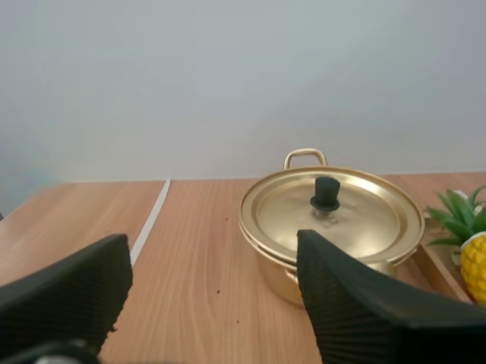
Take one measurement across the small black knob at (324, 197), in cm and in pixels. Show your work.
Real size ≈ 3.2 cm
Endpoints: (324, 210), (325, 177)
Size in pixels = √((325 - 324)² + (210 - 177)²) = 33 px
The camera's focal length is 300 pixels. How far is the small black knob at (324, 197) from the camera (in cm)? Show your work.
Distance from the camera = focal length · real size / size in pixels = 300 · 3.2 / 33 = 29.1 cm
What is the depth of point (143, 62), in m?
0.412
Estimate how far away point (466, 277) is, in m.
0.254
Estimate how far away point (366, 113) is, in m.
0.448
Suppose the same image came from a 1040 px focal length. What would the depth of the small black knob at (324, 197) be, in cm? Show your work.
Distance from the camera = focal length · real size / size in pixels = 1040 · 3.2 / 33 = 100.8 cm
